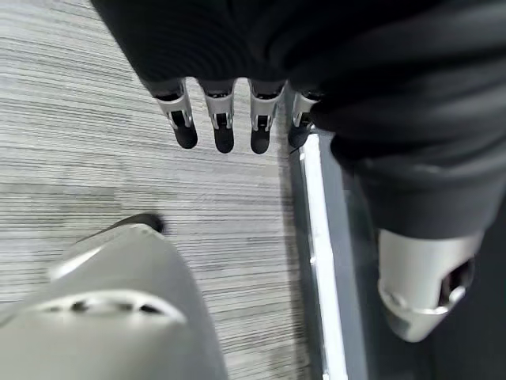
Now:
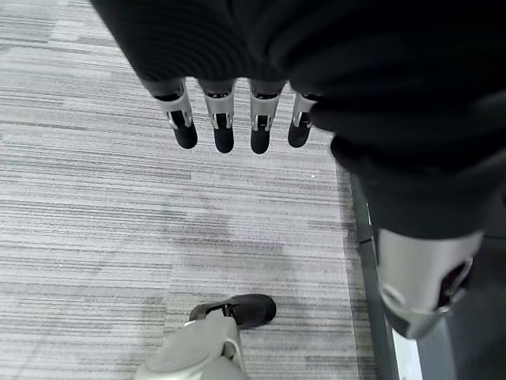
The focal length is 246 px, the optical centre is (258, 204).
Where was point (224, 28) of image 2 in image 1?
on the gripper
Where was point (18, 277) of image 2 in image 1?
out of view
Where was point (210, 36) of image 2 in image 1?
on the gripper
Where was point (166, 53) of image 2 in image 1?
on the gripper
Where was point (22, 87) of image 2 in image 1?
out of view
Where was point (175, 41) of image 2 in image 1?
on the gripper
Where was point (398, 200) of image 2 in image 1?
on the gripper
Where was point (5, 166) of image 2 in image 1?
out of view
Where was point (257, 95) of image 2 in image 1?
on the gripper
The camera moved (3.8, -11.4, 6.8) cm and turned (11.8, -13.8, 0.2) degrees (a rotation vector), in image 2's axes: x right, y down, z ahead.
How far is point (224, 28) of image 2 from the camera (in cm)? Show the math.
In image 1: it moves with the camera, so can't triangulate
Depth ≈ 5.9 cm
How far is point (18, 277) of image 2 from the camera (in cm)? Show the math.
In image 1: out of view, so can't triangulate
Depth ≈ 52.4 cm
